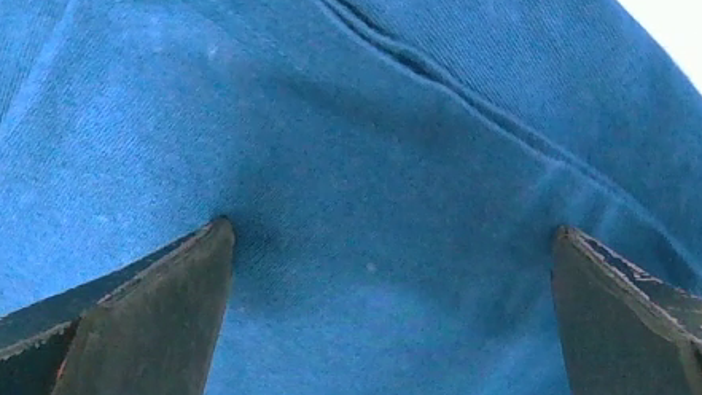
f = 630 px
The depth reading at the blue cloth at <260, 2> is 13 cm.
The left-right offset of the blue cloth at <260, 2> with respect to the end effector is 3 cm to the left.
